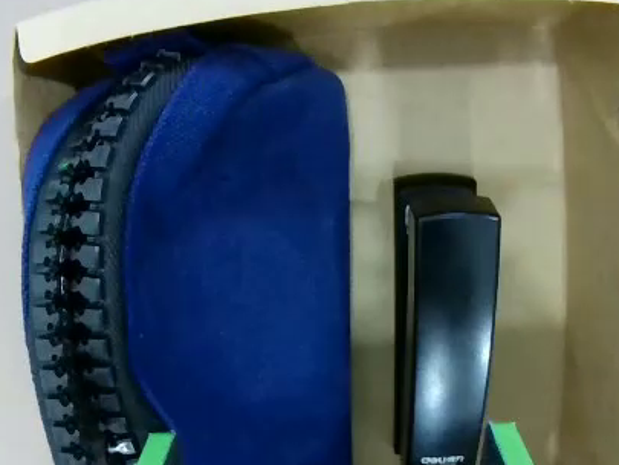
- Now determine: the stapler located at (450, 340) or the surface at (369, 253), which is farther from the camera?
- The surface at (369, 253) is further.
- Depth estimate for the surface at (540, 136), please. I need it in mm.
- About 209 millimeters.
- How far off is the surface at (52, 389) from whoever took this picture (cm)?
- It's roughly 12.8 centimeters from the lens.
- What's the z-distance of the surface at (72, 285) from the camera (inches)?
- 5.0 inches or so.
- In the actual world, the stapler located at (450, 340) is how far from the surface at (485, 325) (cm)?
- It's about 1.3 centimeters.
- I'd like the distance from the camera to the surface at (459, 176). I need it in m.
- Somewhere near 0.214 meters.
